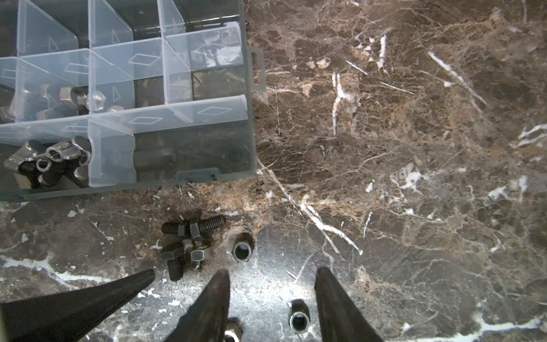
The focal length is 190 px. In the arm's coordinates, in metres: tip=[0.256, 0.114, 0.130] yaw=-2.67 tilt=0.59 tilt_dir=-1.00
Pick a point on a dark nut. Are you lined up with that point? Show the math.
Dark nut: pixel (298, 321)
Spot straight below the gripper: (280, 233)
Gap right in the picture ≈ 0.020 m
Gap up in the picture ≈ -0.082 m
Picture right, in the arm's axes = (cos(yaw), sin(yaw)) = (cos(-2.67), sin(-2.67)) = (-0.891, -0.454)
Picture up, in the arm's axes = (-sin(yaw), cos(yaw)) = (0.454, -0.891)
Move = gap right · picture right + gap up · picture up = 0.020 · (-0.891, -0.454) + (-0.082) · (0.454, -0.891) = (-0.055, 0.064) m
New position = tip + move = (0.256, 0.114) + (-0.055, 0.064) = (0.201, 0.178) m
Distance to move = √((-0.055)² + 0.064²) = 0.084 m
Lined up (within 0.02 m)? 0.084 ≥ 0.02, so no
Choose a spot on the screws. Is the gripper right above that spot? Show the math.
Screws: pixel (195, 228)
Spot straight below the gripper: (280, 233)
Gap right in the picture ≈ -0.087 m
Gap up in the picture ≈ 0.006 m
Picture right, in the arm's axes = (cos(yaw), sin(yaw)) = (cos(-2.67), sin(-2.67)) = (-0.891, -0.454)
Picture up, in the arm's axes = (-sin(yaw), cos(yaw)) = (0.454, -0.891)
Move = gap right · picture right + gap up · picture up = -0.087 · (-0.891, -0.454) + 0.006 · (0.454, -0.891) = (0.080, 0.034) m
New position = tip + move = (0.256, 0.114) + (0.080, 0.034) = (0.336, 0.148) m
Distance to move = √(0.080² + 0.034²) = 0.087 m
Lined up (within 0.02 m)? 0.087 ≥ 0.02, so no
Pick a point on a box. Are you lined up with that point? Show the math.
Box: pixel (250, 118)
Spot straight below the gripper: (280, 233)
Gap right in the picture ≈ -0.027 m
Gap up in the picture ≈ 0.105 m
Picture right, in the arm's axes = (cos(yaw), sin(yaw)) = (cos(-2.67), sin(-2.67)) = (-0.891, -0.454)
Picture up, in the arm's axes = (-sin(yaw), cos(yaw)) = (0.454, -0.891)
Move = gap right · picture right + gap up · picture up = -0.027 · (-0.891, -0.454) + 0.105 · (0.454, -0.891) = (0.072, -0.081) m
New position = tip + move = (0.256, 0.114) + (0.072, -0.081) = (0.328, 0.033) m
Distance to move = √(0.072² + (-0.081)²) = 0.108 m
Lined up (within 0.02 m)? 0.108 ≥ 0.02, so no
